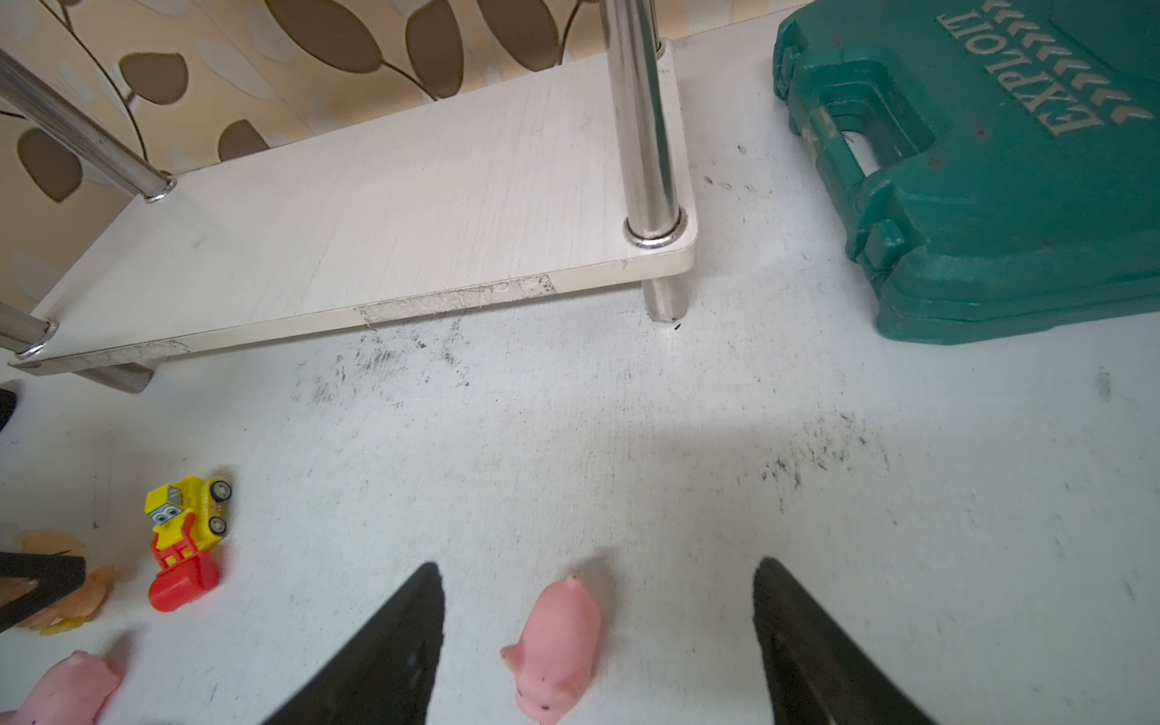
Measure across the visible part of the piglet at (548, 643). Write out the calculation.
True size ≈ 3.2 cm
Edge pixels: (524, 627), (591, 673)
Apparent size = √((591 − 524)² + (673 − 627)²) = 81 px
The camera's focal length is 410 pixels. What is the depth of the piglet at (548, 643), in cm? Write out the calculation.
Depth = focal length × true size / apparent size = 410 × 3.2 / 81 = 16.2 cm
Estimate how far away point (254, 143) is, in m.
0.546
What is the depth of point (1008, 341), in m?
0.200
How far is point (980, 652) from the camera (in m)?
0.149
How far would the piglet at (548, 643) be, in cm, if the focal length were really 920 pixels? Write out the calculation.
Depth = focal length × true size / apparent size = 920 × 3.2 / 81 = 36.3 cm
